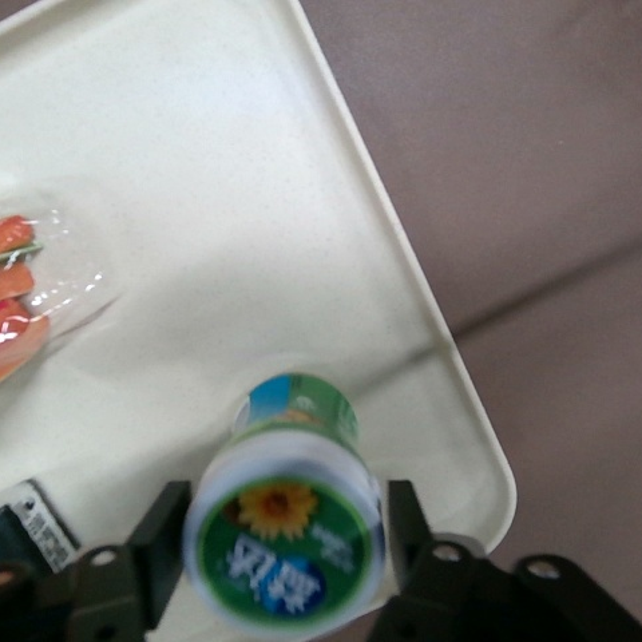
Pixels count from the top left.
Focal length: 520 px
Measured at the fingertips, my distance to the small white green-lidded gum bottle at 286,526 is 2.2 cm.
